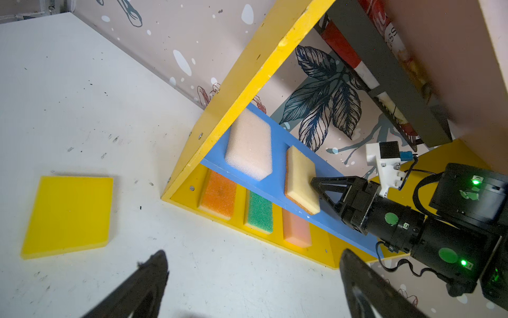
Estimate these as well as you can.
Input: How far forward must the end effector still travel before its fingertips draw even with the yellow flat sponge at pixel <69, 215>, in centimetres? Roughly is fine.
Output: 11
Input: In the photo, does the yellow flat sponge at pixel <69, 215> appear to the left of the hand? (Y/N)
Output: Y
Input: Side offset from my fingertips to the pale yellow sponge at pixel <300, 176>, in centimetres? Roughly is fine. Positive means right.
Output: +9
Input: How much approach distance remains between the fingertips and the pale yellow sponge at pixel <300, 176>, in centimetres? Roughly is fine.
Output: 22
